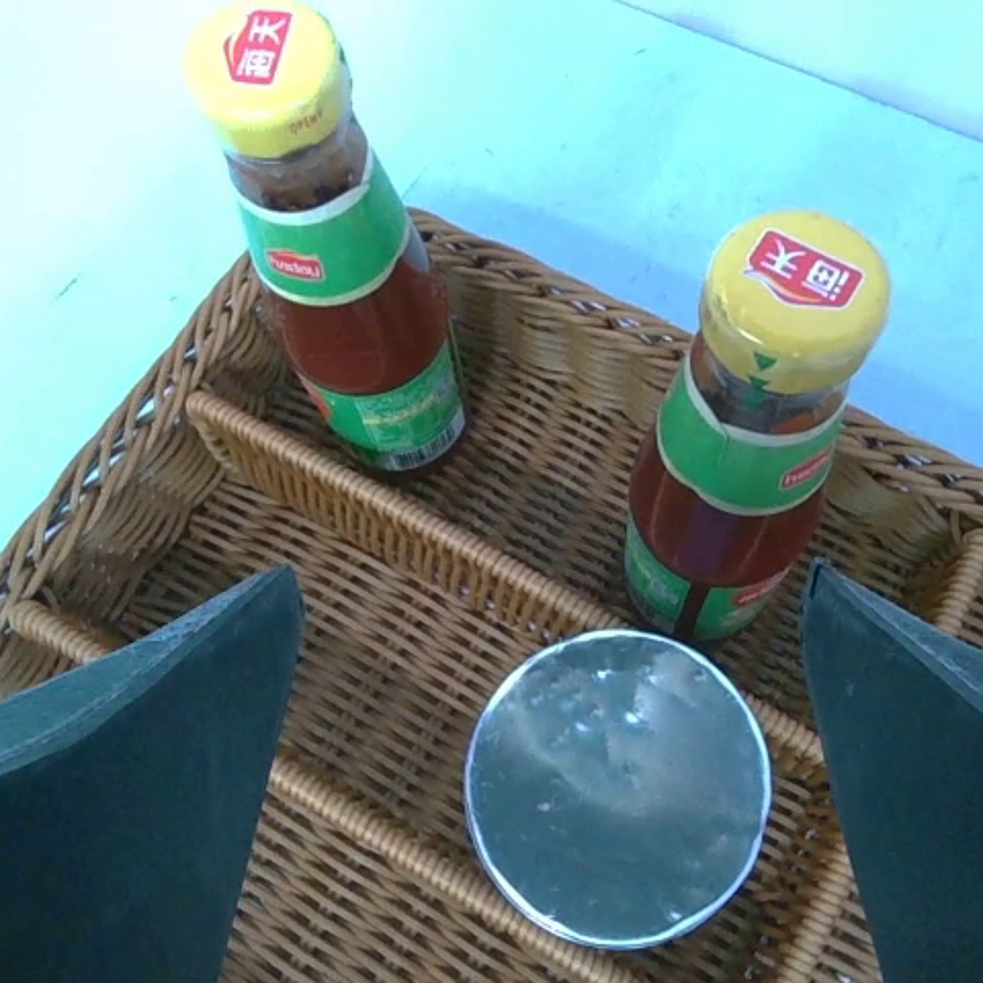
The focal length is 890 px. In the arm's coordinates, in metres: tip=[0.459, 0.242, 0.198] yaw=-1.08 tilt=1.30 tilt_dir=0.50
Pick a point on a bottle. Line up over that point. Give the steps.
Bottle: at (732, 465)
Going straight down, the gripper lands at: (551, 630)
Error right in the image: about 0.039 m
Error up in the image: about 0.036 m
Image right, in the arm's axes = (cos(yaw), sin(yaw)) = (cos(-1.08), sin(-1.08)) = (0.471, -0.882)
Image up, in the arm's axes = (-sin(yaw), cos(yaw)) = (0.882, 0.471)
Move = error right * image right + error up * image up = 0.039 * (0.471, -0.882) + 0.036 * (0.882, 0.471) = (0.050, -0.017) m
New position = tip + move = (0.459, 0.242) + (0.050, -0.017) = (0.509, 0.225) m
Length of the move = sqrt(0.050^2 + (-0.017)^2) = 0.053 m
Lined up before the move (within 0.02 m)? 0.053 >= 0.02, so no
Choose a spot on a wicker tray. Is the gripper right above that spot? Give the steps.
Wicker tray: at (455, 564)
Going straight down, the gripper lands at: (551, 630)
Error right in the image: about -0.035 m
Error up in the image: about 0.049 m
Image right, in the arm's axes = (cos(yaw), sin(yaw)) = (cos(-1.08), sin(-1.08)) = (0.471, -0.882)
Image up, in the arm's axes = (-sin(yaw), cos(yaw)) = (0.882, 0.471)
Move = error right * image right + error up * image up = -0.035 * (0.471, -0.882) + 0.049 * (0.882, 0.471) = (0.027, 0.054) m
New position = tip + move = (0.459, 0.242) + (0.027, 0.054) = (0.486, 0.296) m
Length of the move = sqrt(0.027^2 + 0.054^2) = 0.060 m
Lined up (within 0.02 m)? 0.060 >= 0.02, so no
